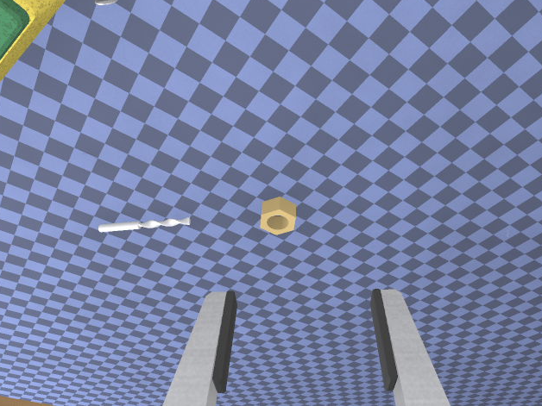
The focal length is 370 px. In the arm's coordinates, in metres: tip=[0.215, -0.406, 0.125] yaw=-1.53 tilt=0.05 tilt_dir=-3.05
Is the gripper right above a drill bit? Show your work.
Drill bit: pixel (139, 224)
Where the gripper would land: (299, 114)
Offset right in the picture ≈ -0.096 m
Offset up in the picture ≈ -0.071 m
Picture right, in the arm's axes = (cos(yaw), sin(yaw)) = (cos(-1.53), sin(-1.53)) = (0.041, -0.999)
Picture up, in the arm's axes = (-sin(yaw), cos(yaw)) = (0.999, 0.041)
Move = offset right × picture right + offset up × picture up = -0.096 × (0.041, -0.999) + (-0.071) × (0.999, 0.041) = (-0.075, 0.093) m
New position = tip + move = (0.215, -0.406) + (-0.075, 0.093) = (0.140, -0.313) m
Length of the move = √((-0.075)² + 0.093²) = 0.119 m
Lined up (within 0.02 m)? 0.119 ≥ 0.02, so no
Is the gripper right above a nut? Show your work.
Nut: pixel (278, 221)
Where the gripper would land: (299, 114)
Offset right in the picture ≈ -0.014 m
Offset up in the picture ≈ -0.070 m
Picture right, in the arm's axes = (cos(yaw), sin(yaw)) = (cos(-1.53), sin(-1.53)) = (0.041, -0.999)
Picture up, in the arm's axes = (-sin(yaw), cos(yaw)) = (0.999, 0.041)
Move = offset right × picture right + offset up × picture up = -0.014 × (0.041, -0.999) + (-0.070) × (0.999, 0.041) = (-0.071, 0.011) m
New position = tip + move = (0.215, -0.406) + (-0.071, 0.011) = (0.144, -0.395) m
Length of the move = √((-0.071)² + 0.011²) = 0.072 m
Lined up (within 0.02 m)? 0.072 ≥ 0.02, so no
